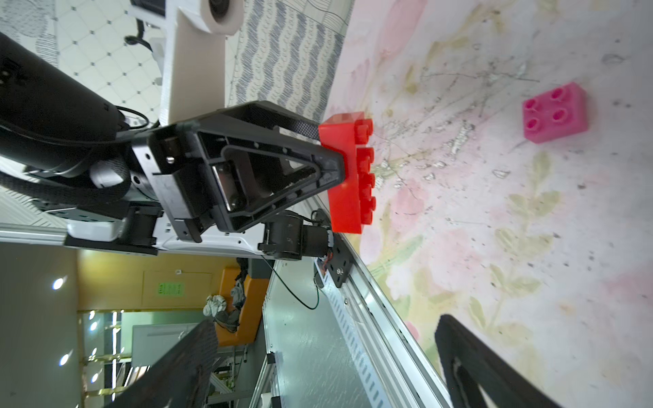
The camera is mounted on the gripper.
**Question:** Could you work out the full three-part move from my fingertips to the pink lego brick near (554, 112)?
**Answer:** 17.2 centimeters right, 6.6 centimeters up and 11.9 centimeters forward to get there.

